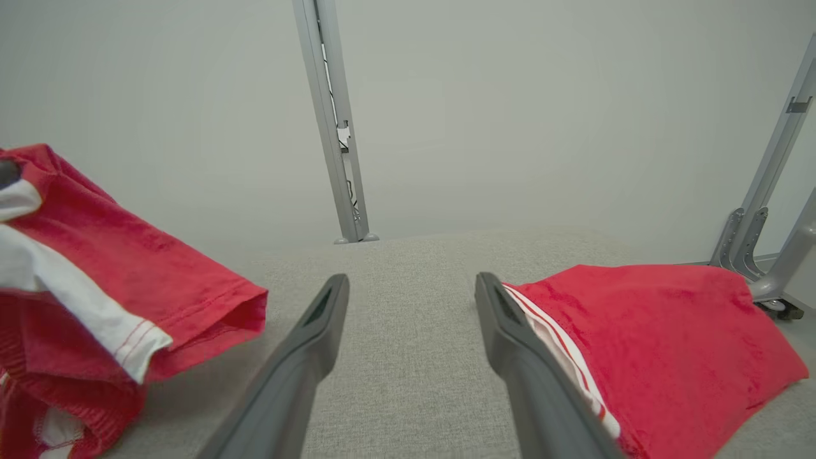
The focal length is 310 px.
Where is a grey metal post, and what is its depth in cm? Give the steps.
Position in the image: (331, 128)
Edge pixels: (317, 123), (352, 117)
Span in pixels = sqrt((352 - 317)^2 + (123 - 117)^2) = 36 px
Real span: about 7.6 cm
Distance = focal length * real span / span in pixels = 310 * 7.6 / 36 = 65.4 cm
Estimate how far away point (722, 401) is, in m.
0.194
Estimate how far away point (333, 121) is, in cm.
67.4
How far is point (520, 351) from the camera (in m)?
0.077
